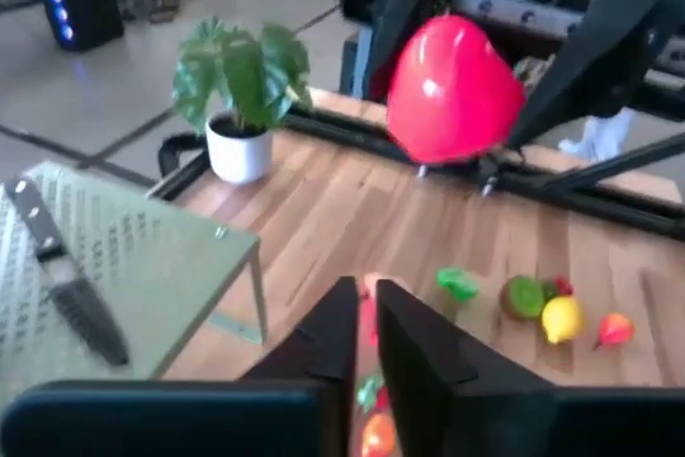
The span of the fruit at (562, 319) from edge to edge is 4 centimeters.
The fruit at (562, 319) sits 45 centimeters from the camera.
